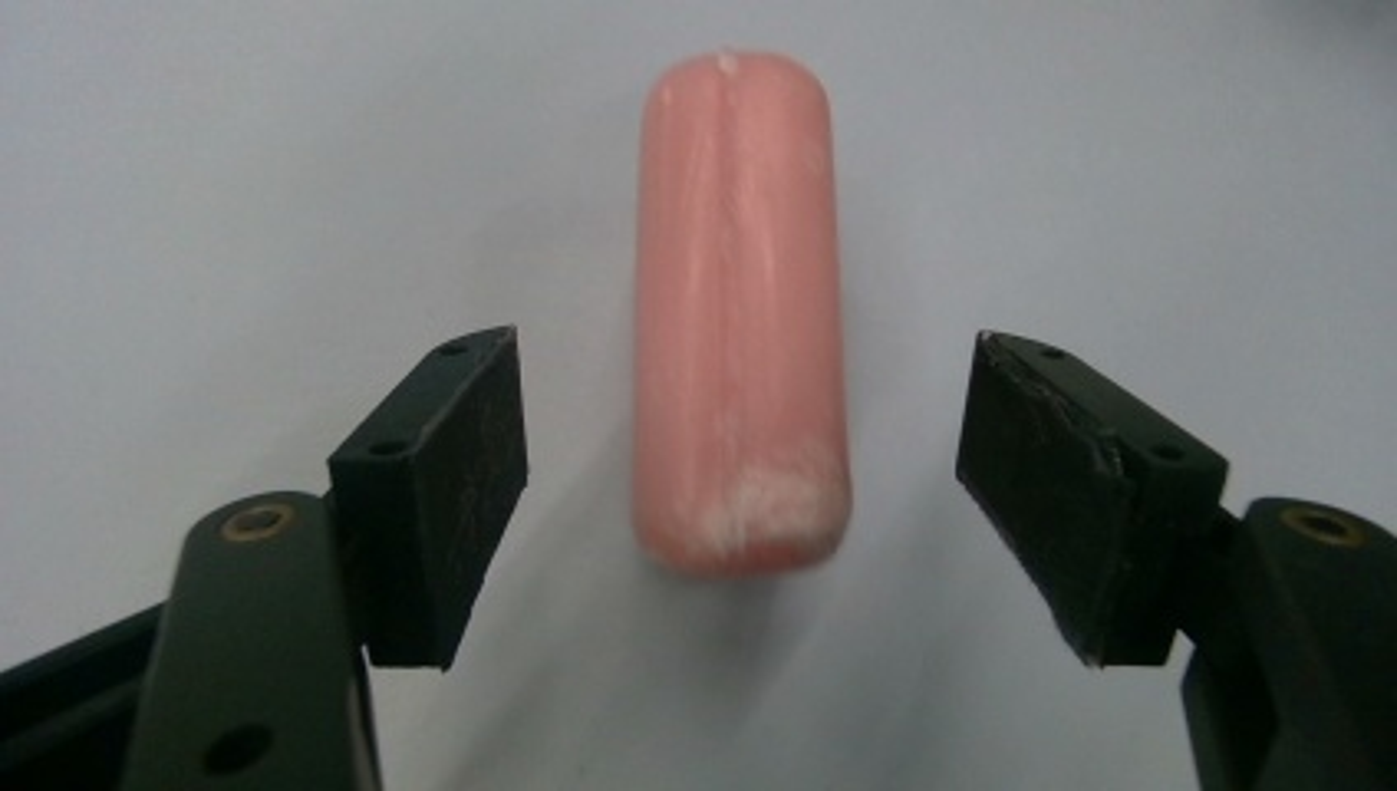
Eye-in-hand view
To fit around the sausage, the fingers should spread 29 mm.
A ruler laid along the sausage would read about 75 mm.
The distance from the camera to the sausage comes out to 96 mm.
